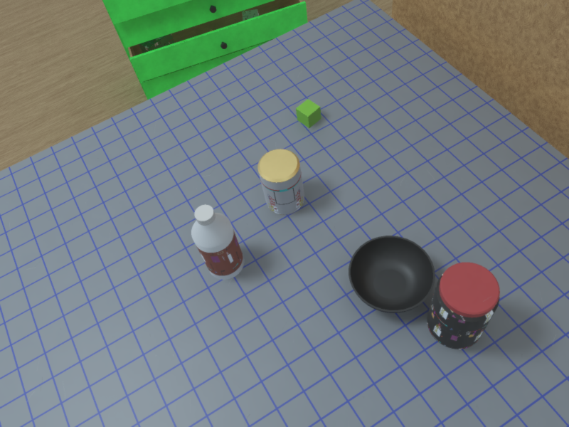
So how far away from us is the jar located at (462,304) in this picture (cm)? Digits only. 70.3
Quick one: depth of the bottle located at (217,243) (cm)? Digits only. 82.4
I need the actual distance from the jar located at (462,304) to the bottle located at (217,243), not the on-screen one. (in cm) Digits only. 37.5
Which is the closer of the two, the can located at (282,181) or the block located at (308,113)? can
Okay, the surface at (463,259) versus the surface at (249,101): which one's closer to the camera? surface at (463,259)
